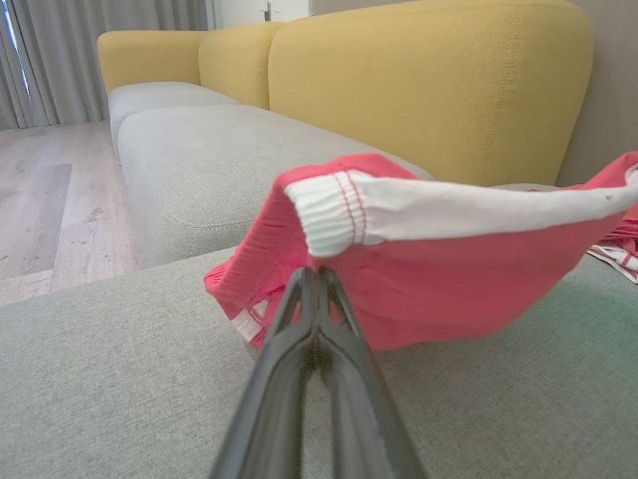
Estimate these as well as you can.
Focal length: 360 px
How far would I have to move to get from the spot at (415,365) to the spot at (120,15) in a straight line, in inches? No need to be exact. About 142 in apart.
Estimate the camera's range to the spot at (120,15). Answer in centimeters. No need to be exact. Its depth is about 281 cm.
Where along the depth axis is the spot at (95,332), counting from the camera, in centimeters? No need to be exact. I'd say 25 cm.
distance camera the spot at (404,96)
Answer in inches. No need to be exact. Estimated at 33 in.
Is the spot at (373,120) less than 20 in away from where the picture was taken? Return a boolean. False
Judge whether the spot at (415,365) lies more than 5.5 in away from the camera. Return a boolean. True
